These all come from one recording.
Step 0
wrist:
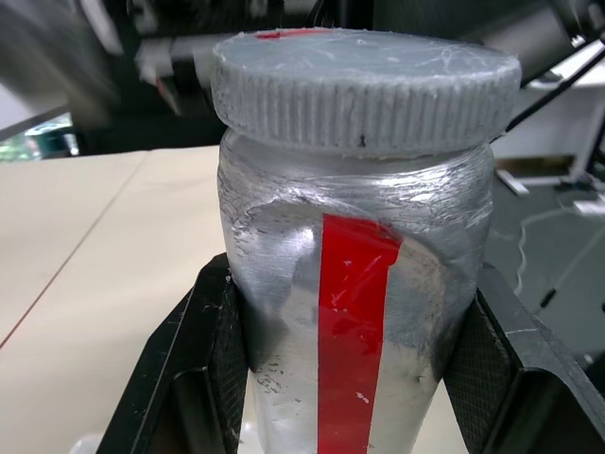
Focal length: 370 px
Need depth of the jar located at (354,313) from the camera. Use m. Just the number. 0.062
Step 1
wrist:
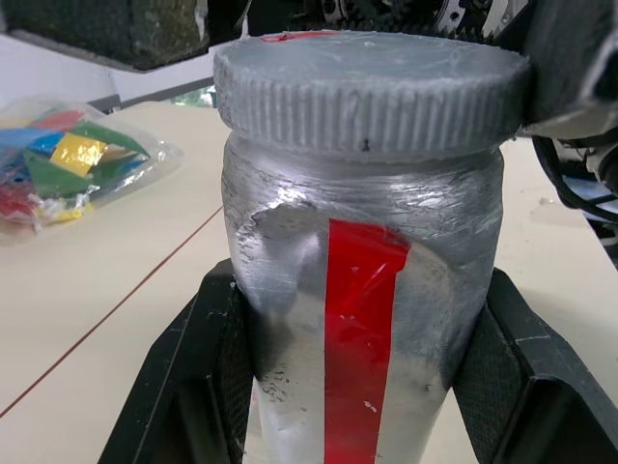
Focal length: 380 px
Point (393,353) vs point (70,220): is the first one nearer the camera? yes
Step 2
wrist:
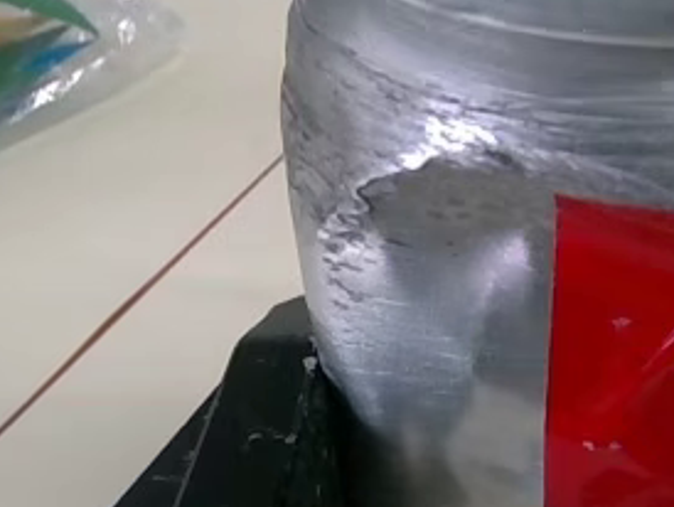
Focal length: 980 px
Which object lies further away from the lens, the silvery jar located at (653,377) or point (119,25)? point (119,25)
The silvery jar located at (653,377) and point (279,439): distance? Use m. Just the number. 0.027
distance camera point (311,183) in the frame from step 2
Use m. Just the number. 0.066
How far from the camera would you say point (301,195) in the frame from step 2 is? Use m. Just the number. 0.068
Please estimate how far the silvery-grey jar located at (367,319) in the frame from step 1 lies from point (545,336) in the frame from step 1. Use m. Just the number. 0.030
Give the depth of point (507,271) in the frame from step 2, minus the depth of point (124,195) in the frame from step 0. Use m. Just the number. -0.424
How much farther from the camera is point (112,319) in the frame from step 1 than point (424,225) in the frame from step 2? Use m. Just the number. 0.198
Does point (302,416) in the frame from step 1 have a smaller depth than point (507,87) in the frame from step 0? no
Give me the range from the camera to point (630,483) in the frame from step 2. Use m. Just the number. 0.061
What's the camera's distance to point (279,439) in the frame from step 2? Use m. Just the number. 0.070
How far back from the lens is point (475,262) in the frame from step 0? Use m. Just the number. 0.064
